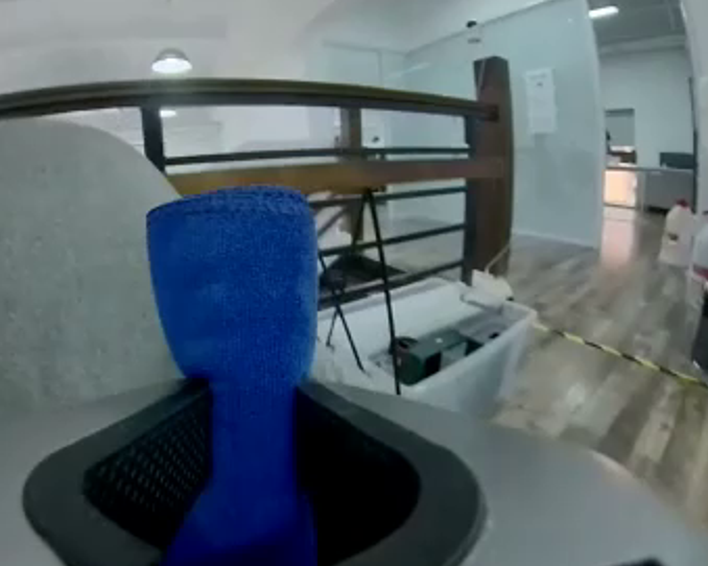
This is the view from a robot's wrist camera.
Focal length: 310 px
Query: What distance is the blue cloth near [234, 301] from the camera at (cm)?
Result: 9.5 cm
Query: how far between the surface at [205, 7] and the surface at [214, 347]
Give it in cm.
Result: 545.2 cm
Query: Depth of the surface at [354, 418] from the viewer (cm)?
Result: 8.6 cm
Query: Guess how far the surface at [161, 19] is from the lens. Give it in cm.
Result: 311.8 cm
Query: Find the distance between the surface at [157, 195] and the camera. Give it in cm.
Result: 16.6 cm
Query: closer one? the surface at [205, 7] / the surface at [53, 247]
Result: the surface at [53, 247]
